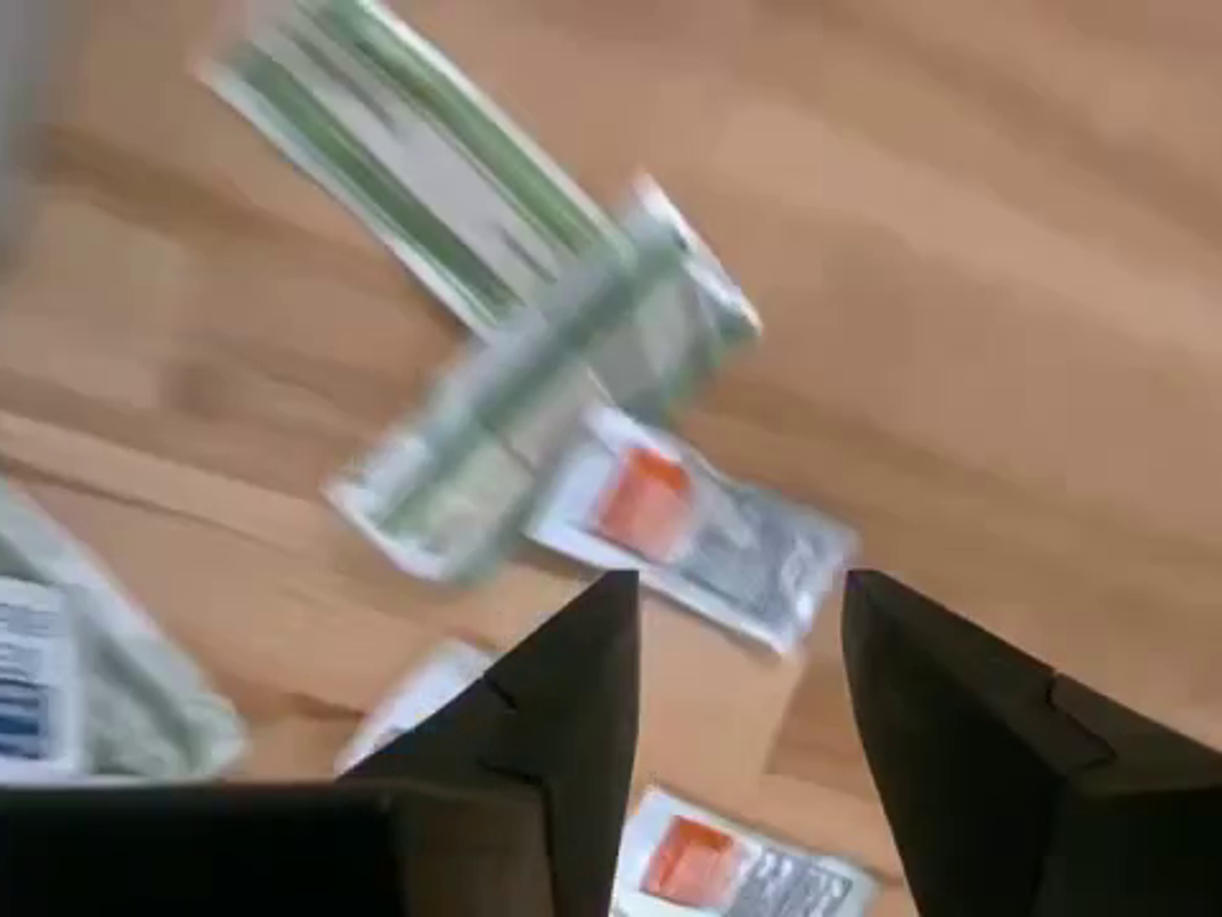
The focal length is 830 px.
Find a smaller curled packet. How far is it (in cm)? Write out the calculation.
Pixel: (742, 551)
Opposite edges: (558, 466), (822, 598)
Apparent size = sqrt((822 - 558)^2 + (598 - 466)^2) = 295 px
Actual size ≈ 6.5 cm
Distance = focal length * actual size / apparent size = 830 * 6.5 / 295 = 18.3 cm
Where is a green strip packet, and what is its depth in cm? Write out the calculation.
Pixel: (640, 322)
Opposite edges: (389, 556), (699, 260)
Apparent size = sqrt((699 - 389)^2 + (556 - 260)^2) = 429 px
Actual size ≈ 9.0 cm
Distance = focal length * actual size / apparent size = 830 * 9.0 / 429 = 17.4 cm
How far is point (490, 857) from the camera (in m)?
0.047
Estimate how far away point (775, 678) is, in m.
0.188
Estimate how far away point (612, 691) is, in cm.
8.1
